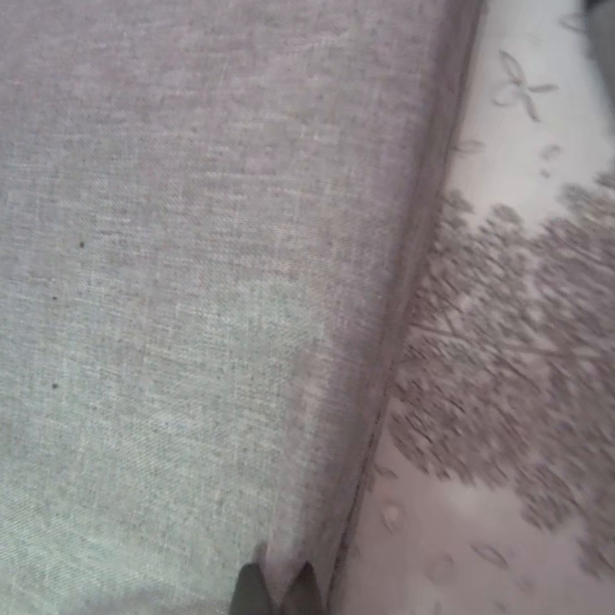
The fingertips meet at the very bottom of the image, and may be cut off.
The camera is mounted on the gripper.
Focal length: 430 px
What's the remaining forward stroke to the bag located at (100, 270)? The bag located at (100, 270) is 4.6 centimetres ahead.
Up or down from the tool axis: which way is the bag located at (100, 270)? It's up in the gripper's frame.
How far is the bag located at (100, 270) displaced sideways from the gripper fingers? Roughly 4.6 centimetres left.
